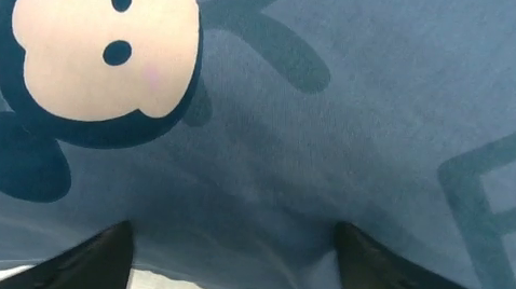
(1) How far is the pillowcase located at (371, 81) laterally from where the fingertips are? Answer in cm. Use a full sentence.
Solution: The left/right displacement of the pillowcase located at (371, 81) relative to the tool tip is 4.4 cm right.
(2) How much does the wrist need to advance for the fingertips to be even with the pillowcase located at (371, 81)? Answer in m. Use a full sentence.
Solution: The approach-axis offset between the TCP and the pillowcase located at (371, 81) is 0.033 m.
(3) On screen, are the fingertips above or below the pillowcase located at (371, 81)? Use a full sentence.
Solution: In the image, the fingertips are below the pillowcase located at (371, 81).
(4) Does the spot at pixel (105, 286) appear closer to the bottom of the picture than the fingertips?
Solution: Yes.
